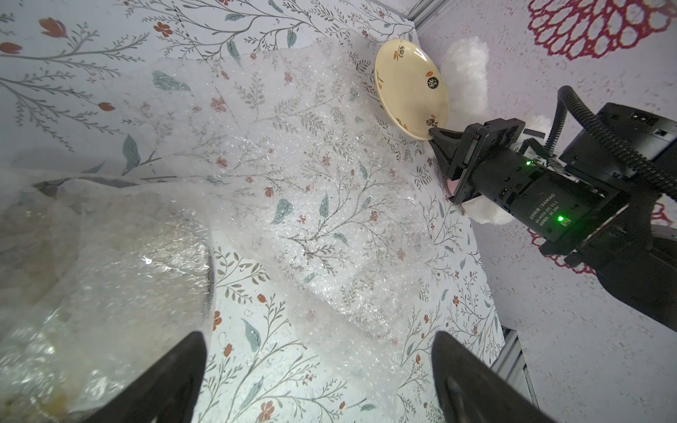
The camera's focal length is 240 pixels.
Is the spot at x=594, y=117 farther from the camera than the spot at x=110, y=273? True or false?
True
What's farther from the viewpoint: the spot at x=518, y=257 or the spot at x=59, y=151?
spot at x=518, y=257
Which of the spot at x=378, y=375 and the spot at x=547, y=105 is at the front, depth-wise?
spot at x=378, y=375
What's the z-distance of the spot at x=158, y=269 from the camera, in inches?
7.5
What's the distance between the spot at x=518, y=257 and the spot at x=158, y=269, in inches?
26.0
